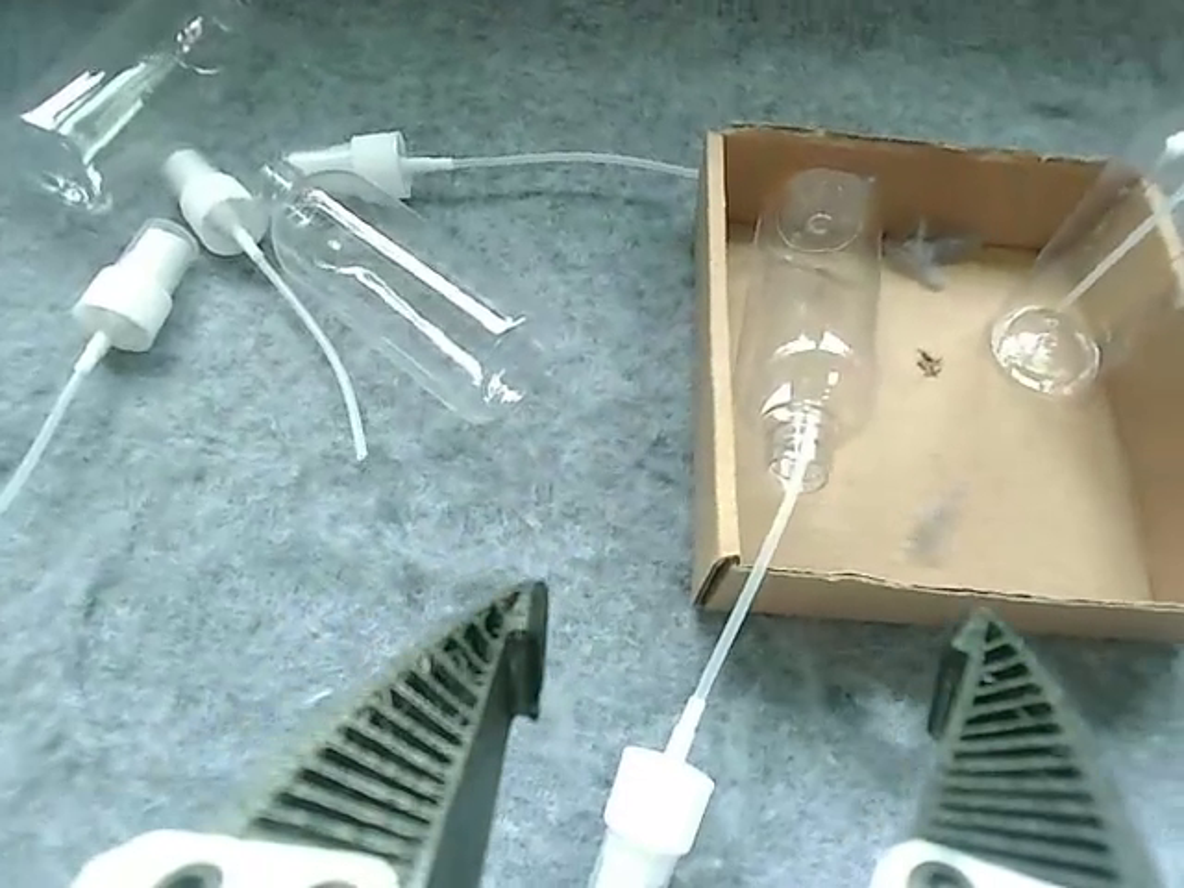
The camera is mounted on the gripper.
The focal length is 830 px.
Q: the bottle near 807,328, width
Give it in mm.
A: ~45 mm
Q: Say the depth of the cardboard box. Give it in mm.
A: ~273 mm
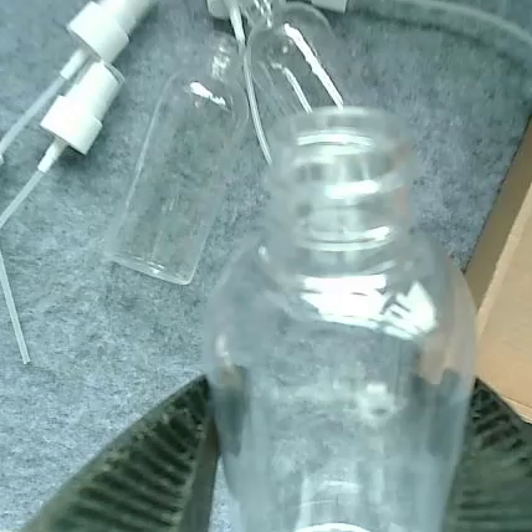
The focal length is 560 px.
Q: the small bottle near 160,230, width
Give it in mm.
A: ~41 mm
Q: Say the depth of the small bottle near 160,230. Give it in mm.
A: ~280 mm
